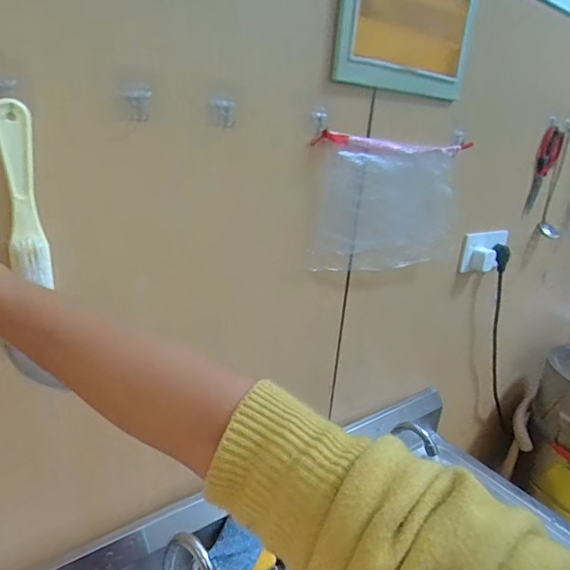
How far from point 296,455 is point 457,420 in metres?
1.200

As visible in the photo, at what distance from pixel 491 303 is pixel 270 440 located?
102.7cm

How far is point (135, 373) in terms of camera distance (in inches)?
10.51

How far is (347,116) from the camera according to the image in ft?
2.170

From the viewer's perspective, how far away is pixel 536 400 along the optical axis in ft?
4.115

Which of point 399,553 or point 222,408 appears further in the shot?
point 222,408

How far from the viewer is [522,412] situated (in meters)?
1.296

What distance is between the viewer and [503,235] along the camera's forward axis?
3.503ft

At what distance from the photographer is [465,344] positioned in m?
1.164

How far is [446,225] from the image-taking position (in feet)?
2.817

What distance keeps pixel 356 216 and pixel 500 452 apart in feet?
3.330

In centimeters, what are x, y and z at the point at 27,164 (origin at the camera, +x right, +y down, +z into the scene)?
(-25.8, -12.0, 43.6)

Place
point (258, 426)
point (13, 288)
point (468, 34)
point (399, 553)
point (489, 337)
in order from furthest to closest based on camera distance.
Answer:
1. point (489, 337)
2. point (468, 34)
3. point (13, 288)
4. point (258, 426)
5. point (399, 553)

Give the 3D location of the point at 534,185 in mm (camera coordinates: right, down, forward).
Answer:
(622, -248, 1086)

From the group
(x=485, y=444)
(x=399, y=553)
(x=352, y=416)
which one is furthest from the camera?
(x=485, y=444)

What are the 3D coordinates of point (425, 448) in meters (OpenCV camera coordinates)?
(0.257, 0.297, 0.794)

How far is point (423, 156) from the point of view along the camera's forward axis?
2.510 feet

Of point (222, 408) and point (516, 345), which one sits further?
point (516, 345)

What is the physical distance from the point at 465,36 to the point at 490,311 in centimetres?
66.5

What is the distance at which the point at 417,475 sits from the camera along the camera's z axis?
0.683 feet

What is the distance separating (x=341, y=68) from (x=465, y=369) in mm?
896

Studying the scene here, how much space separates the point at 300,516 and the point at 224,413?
0.072 m
